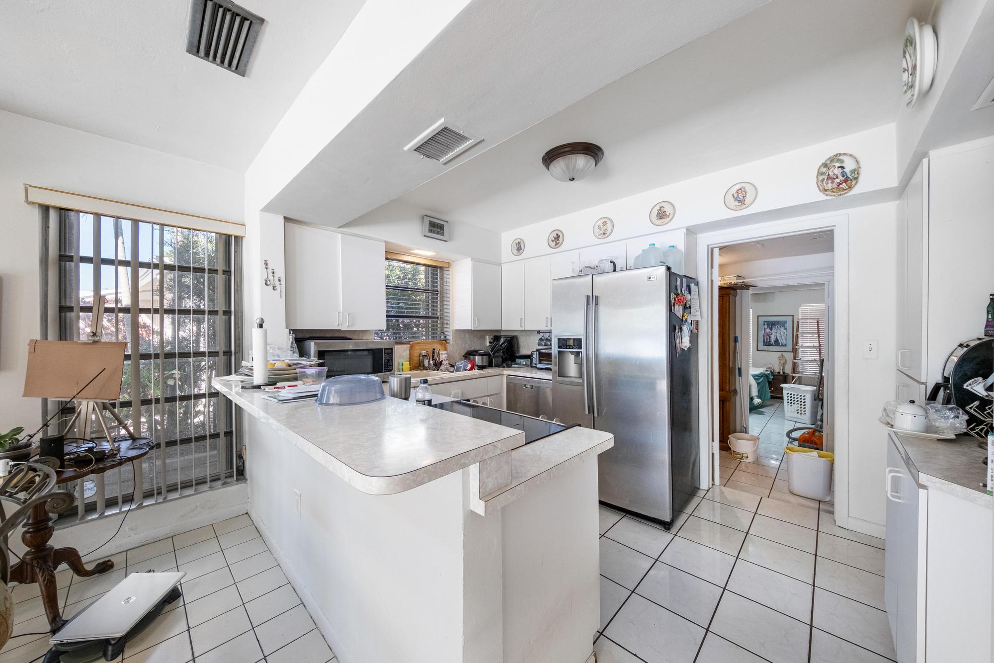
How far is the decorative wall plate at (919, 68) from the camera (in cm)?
126.5
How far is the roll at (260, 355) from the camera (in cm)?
169.0
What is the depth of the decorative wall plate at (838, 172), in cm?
199.7
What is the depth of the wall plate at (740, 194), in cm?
234.3
